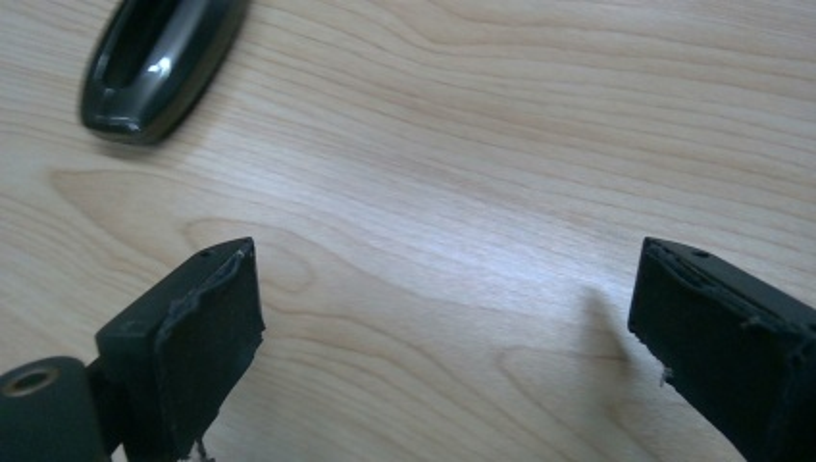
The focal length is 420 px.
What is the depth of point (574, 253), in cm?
11.6
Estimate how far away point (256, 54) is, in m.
0.15
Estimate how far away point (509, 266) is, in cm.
11.6
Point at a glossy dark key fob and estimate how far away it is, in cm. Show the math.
Location: (162, 47)
Edges: (103, 33), (205, 84)
Apparent span = sqrt((205 - 103)^2 + (84 - 33)^2) = 114 px
Physical span ≈ 3.7 cm
Depth = focal length * physical span / apparent span = 420 * 3.7 / 114 = 13.6 cm
